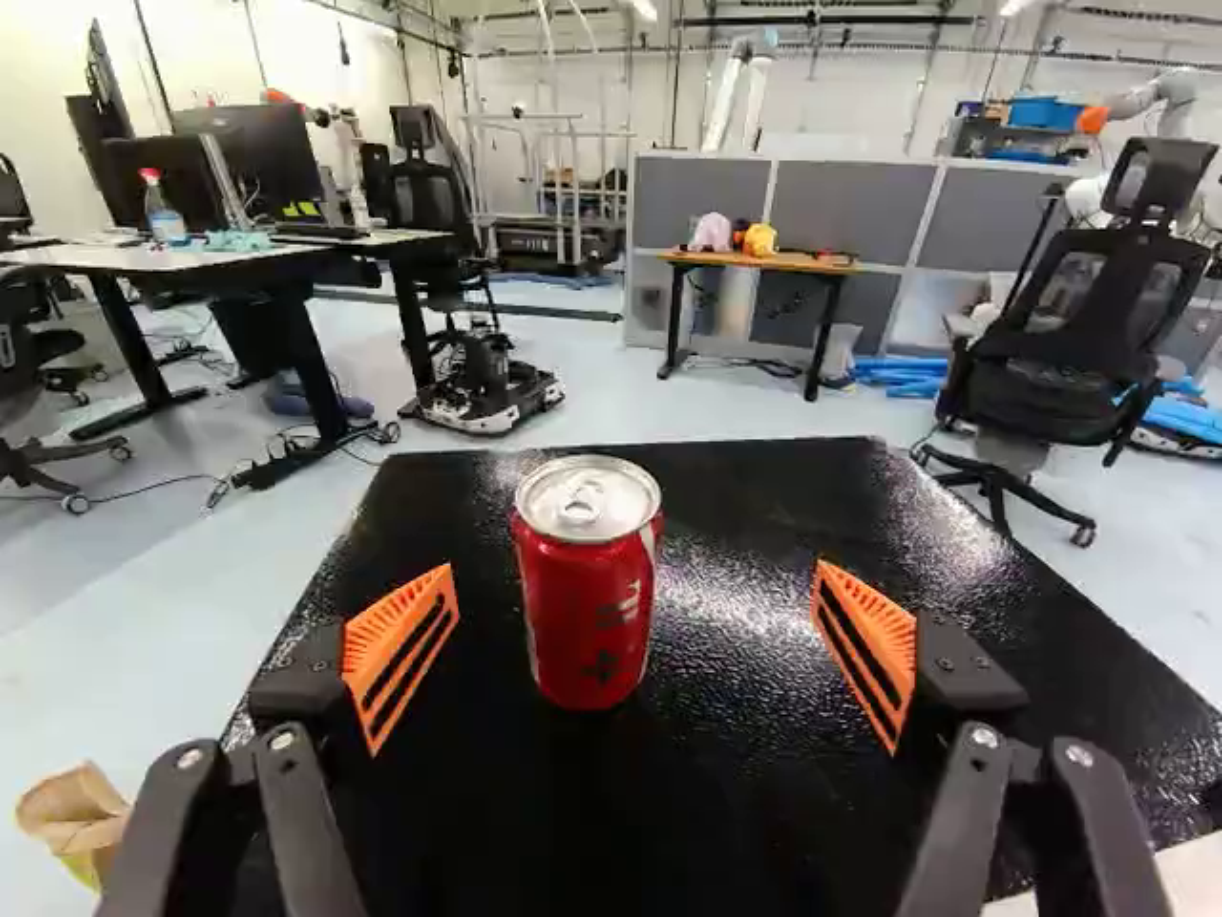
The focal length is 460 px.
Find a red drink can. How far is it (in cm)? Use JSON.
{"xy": [587, 608], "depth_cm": 17.5}
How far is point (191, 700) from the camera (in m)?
1.001
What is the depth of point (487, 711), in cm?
20.9
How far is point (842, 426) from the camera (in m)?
2.348
